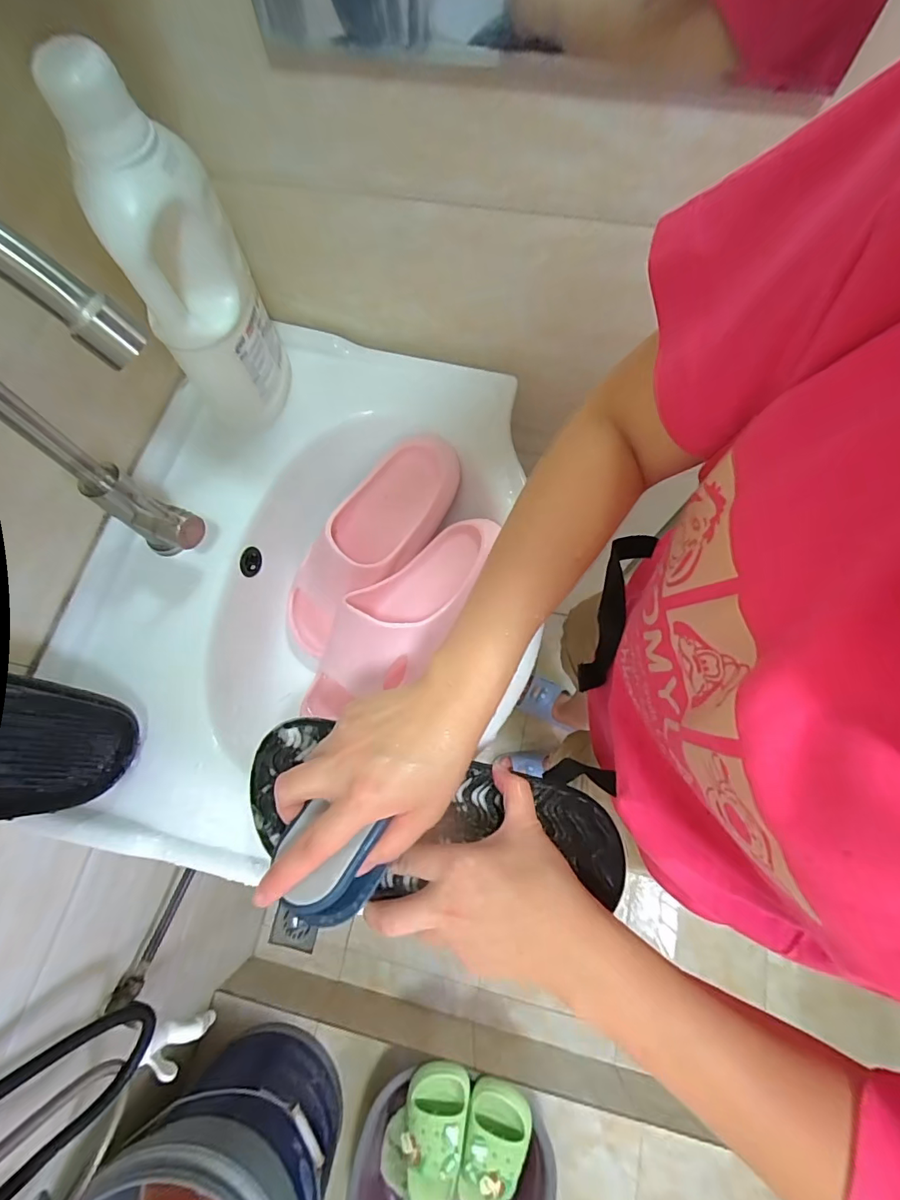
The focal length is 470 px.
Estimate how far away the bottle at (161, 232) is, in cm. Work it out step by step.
Endpoints: (52, 37), (277, 415)
Physical size ≈ 34.9 cm
Size in the image = √((277 − 52)² + (415 − 37)²) = 440 px
Depth = focal length × physical size ÷ size in the image = 470 × 34.9 ÷ 440 = 37.3 cm
